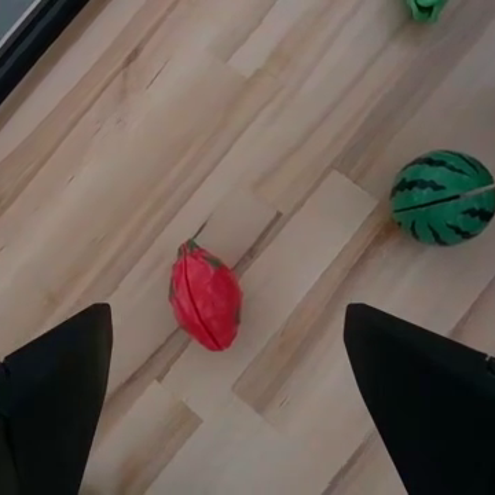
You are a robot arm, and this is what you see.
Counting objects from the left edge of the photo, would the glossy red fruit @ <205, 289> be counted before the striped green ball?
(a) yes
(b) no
a
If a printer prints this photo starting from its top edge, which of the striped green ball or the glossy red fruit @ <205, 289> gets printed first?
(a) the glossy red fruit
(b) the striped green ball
b
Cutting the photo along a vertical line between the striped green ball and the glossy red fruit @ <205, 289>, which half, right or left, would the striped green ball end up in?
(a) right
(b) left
a
